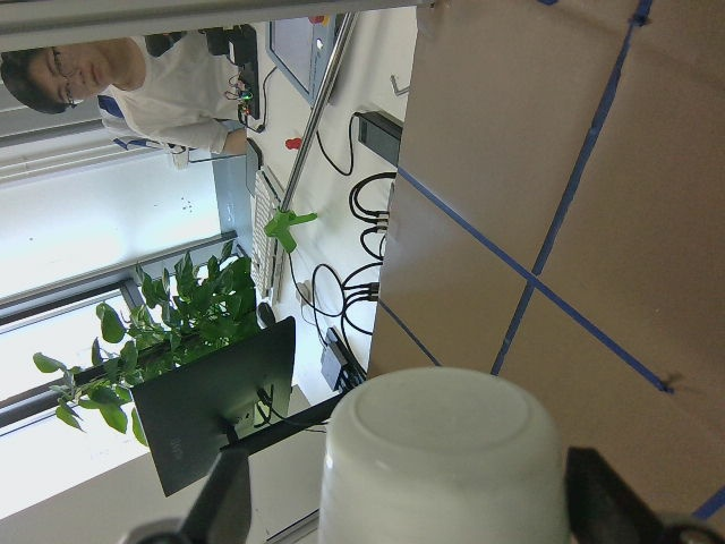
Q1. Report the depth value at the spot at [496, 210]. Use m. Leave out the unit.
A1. 0.559

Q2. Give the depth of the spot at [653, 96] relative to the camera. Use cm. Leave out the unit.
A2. 38.5

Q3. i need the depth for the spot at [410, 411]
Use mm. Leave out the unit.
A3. 134

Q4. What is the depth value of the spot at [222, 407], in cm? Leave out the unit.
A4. 106.8

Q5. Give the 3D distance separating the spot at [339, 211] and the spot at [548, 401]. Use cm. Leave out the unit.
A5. 56.3

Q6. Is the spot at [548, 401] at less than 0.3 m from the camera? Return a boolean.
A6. False

